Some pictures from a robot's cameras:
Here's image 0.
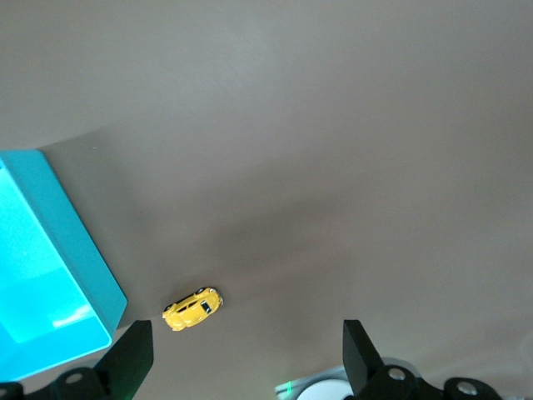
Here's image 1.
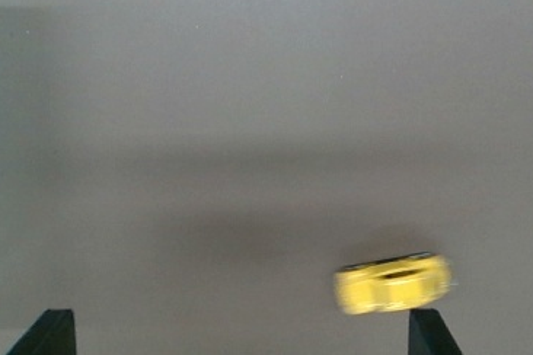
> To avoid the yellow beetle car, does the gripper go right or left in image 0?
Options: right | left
right
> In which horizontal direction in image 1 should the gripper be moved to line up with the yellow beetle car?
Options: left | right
right
